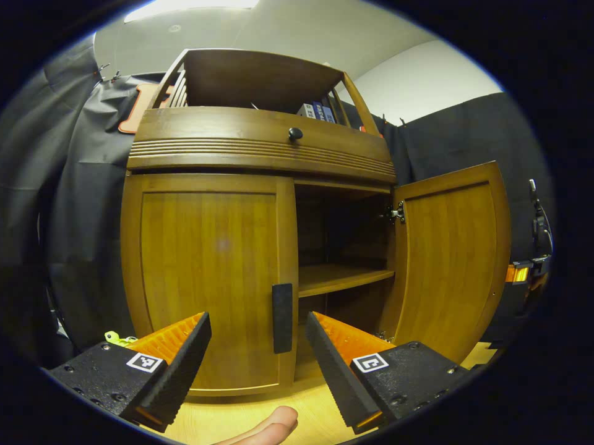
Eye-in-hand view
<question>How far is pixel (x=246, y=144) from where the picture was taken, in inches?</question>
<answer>Maybe 11.1 in.</answer>
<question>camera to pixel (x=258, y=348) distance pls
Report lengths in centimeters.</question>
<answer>It's roughly 26.1 cm from the lens.</answer>
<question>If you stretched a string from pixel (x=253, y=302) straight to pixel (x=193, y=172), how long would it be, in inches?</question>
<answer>Looks like 9.3 in.</answer>
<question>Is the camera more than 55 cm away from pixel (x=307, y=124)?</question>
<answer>no</answer>
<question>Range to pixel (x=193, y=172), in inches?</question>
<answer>About 10.0 in.</answer>
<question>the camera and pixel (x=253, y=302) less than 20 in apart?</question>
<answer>yes</answer>
